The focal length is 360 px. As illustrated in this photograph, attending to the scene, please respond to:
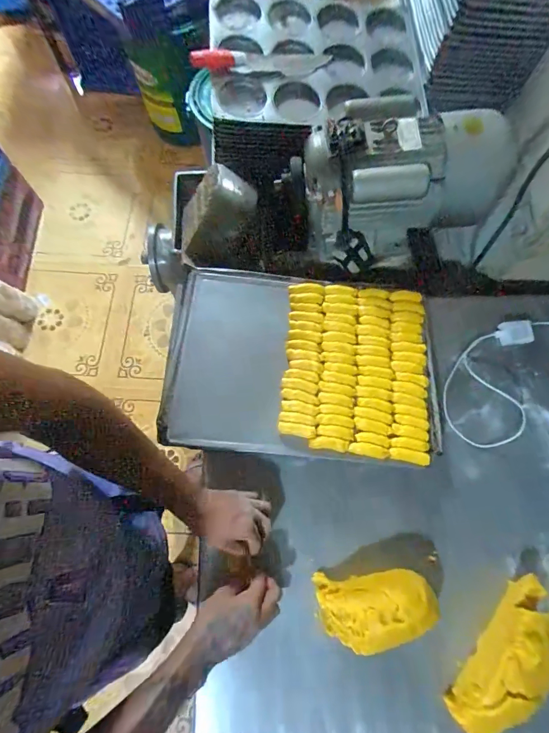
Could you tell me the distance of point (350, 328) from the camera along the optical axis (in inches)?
26.76

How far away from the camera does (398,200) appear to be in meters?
0.694

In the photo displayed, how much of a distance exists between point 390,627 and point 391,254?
2.292ft

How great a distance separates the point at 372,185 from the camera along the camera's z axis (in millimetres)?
668

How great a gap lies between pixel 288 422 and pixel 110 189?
1727 millimetres

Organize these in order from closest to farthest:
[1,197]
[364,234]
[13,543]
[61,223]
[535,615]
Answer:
1. [13,543]
2. [535,615]
3. [364,234]
4. [1,197]
5. [61,223]

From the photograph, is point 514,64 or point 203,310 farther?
point 514,64

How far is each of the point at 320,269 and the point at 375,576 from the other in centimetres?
62.4

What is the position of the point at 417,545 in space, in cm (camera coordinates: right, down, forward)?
(24.8, 30.9, 62.4)

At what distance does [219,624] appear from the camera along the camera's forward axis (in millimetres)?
485

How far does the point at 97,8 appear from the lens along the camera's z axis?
140.2cm

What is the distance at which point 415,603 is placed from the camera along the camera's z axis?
0.523 m

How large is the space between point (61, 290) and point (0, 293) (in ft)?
0.769

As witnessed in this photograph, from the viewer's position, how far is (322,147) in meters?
0.680

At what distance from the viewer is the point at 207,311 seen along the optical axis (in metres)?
0.688

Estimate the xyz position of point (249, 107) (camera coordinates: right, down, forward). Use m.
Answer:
(-0.051, -0.535, 0.746)

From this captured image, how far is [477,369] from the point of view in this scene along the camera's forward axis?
2.446ft

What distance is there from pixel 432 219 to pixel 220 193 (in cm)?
43.6

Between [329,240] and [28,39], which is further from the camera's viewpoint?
[28,39]

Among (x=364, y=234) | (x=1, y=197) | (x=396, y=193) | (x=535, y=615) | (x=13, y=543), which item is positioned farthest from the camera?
(x=1, y=197)

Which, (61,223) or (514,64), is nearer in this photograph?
(514,64)

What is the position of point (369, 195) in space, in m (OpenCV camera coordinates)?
(0.180, -0.324, 0.684)

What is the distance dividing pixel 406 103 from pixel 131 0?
1.286 m
